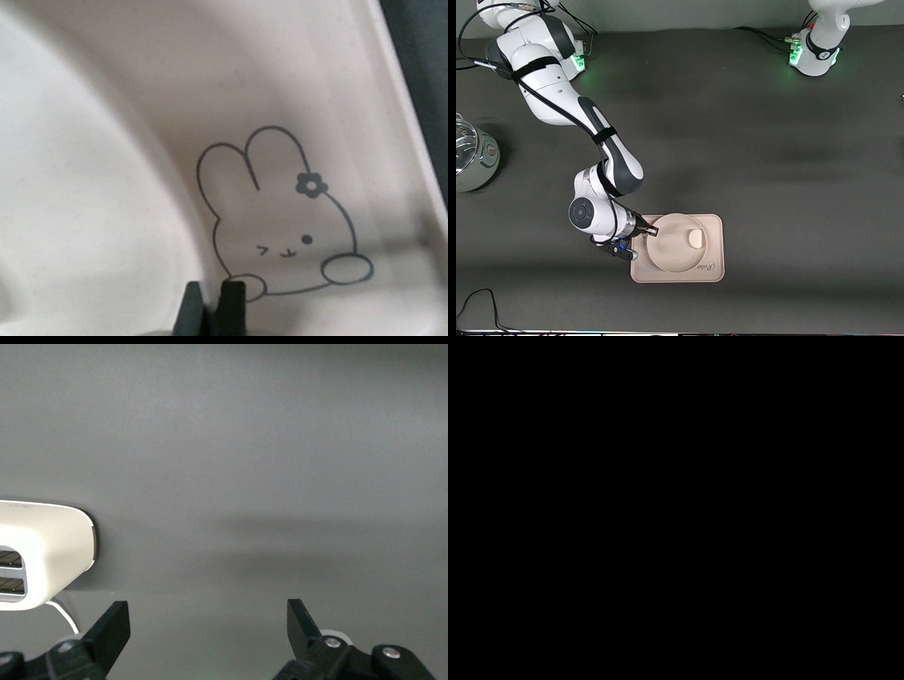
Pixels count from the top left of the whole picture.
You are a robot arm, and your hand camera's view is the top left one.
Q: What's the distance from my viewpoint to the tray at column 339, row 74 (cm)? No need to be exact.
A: 15 cm
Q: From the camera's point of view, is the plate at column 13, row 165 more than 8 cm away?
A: yes
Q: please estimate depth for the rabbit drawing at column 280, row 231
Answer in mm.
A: 176 mm
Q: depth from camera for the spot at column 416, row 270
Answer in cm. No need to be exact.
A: 16 cm
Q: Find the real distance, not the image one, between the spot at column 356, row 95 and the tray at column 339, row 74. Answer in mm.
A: 8 mm
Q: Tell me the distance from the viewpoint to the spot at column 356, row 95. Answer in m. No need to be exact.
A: 0.15 m
